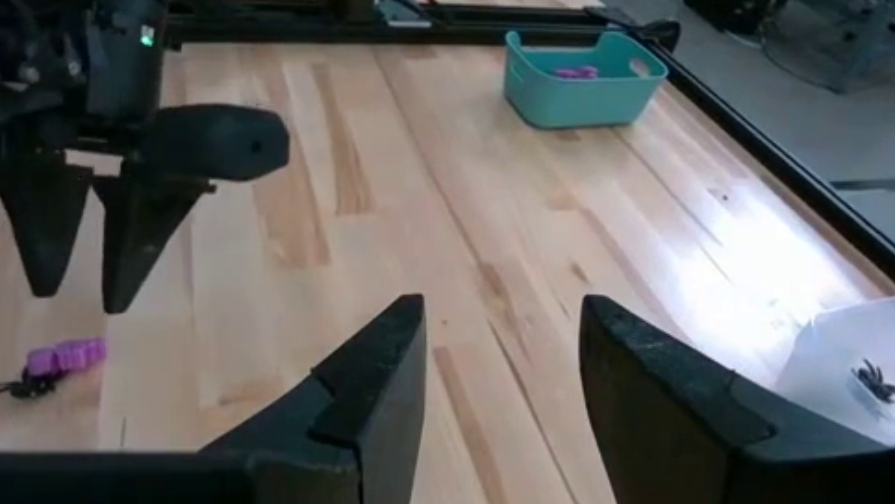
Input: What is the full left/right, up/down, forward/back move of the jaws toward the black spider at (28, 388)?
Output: left: 22.5 centimeters; down: 12.5 centimeters; forward: 15.6 centimeters
